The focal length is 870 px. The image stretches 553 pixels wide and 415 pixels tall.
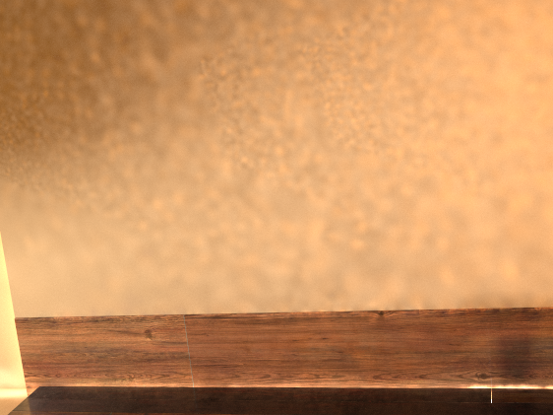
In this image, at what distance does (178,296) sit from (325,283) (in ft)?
2.06

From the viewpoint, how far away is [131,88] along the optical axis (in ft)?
11.4

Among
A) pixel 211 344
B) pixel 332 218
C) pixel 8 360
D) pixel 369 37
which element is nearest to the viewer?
pixel 369 37

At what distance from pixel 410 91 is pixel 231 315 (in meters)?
1.17

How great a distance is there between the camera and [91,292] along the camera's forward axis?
148 inches

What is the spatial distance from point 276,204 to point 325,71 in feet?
1.84

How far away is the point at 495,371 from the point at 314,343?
2.31 feet

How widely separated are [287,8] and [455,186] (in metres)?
0.91

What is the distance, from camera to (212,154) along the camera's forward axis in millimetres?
3463

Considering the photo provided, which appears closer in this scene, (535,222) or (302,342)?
(535,222)

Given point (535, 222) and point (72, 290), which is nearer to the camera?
point (535, 222)

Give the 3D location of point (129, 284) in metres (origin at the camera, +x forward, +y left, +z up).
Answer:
(3.70, 0.62, -0.32)

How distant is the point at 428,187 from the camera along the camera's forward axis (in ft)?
10.8

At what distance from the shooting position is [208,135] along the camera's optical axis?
11.3ft

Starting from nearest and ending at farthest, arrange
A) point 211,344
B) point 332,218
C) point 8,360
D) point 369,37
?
point 369,37
point 332,218
point 211,344
point 8,360

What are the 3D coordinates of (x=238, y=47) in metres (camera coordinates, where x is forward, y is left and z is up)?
(3.33, 0.15, 0.61)

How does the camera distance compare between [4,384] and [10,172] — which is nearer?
[10,172]

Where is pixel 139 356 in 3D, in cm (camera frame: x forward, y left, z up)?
(376, 59, -63)

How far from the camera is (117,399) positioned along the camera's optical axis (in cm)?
369

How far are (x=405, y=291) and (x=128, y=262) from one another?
115cm

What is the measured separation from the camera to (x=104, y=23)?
11.3 ft

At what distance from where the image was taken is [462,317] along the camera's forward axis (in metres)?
3.37

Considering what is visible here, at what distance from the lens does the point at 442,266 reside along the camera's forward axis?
335cm
